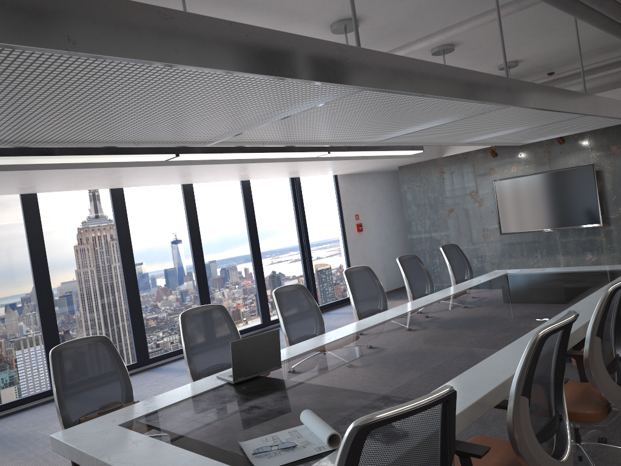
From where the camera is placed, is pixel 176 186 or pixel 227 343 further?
pixel 176 186

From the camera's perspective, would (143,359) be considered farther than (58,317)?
Yes

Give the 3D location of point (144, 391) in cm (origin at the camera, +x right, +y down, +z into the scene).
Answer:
(-198, 189, 643)

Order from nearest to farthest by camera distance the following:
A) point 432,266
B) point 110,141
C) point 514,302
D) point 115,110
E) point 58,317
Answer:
1. point 115,110
2. point 110,141
3. point 514,302
4. point 58,317
5. point 432,266

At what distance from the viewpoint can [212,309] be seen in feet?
14.2

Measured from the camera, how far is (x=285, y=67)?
7.13 ft

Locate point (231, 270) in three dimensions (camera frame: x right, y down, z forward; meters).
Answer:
(-1.28, 0.62, 8.77)

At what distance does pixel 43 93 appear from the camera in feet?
6.46

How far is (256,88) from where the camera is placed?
2.35 meters

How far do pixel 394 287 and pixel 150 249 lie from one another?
18.9 ft

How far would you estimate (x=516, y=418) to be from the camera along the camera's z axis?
85.9 inches

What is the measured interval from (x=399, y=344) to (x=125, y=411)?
1.87 meters

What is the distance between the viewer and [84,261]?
7.09 metres

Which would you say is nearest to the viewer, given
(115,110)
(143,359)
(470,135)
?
(115,110)

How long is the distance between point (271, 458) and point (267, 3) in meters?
3.16

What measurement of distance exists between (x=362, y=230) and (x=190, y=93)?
890cm

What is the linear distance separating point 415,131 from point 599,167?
5.24 metres

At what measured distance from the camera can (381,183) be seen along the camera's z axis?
11.7 m

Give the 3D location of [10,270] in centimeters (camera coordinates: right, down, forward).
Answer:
(-360, 46, 646)

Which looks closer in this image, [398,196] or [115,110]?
[115,110]

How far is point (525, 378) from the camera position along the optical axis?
7.06 feet

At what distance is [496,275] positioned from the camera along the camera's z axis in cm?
640

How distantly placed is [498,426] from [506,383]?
142cm
